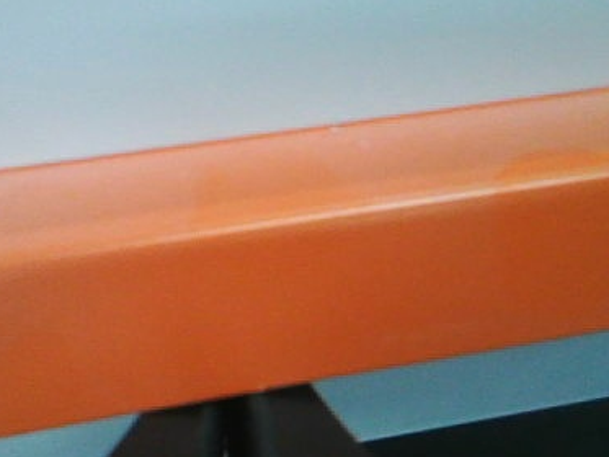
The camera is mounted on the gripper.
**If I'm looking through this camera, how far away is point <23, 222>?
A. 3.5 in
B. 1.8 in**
A. 3.5 in

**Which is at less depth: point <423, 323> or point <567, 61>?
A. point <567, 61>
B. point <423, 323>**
B. point <423, 323>

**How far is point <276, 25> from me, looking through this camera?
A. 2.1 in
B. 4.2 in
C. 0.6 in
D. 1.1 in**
B. 4.2 in

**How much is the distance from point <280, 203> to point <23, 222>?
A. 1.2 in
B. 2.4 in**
A. 1.2 in

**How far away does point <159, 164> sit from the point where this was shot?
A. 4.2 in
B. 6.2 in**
A. 4.2 in

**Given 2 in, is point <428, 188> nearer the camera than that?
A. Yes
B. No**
B. No

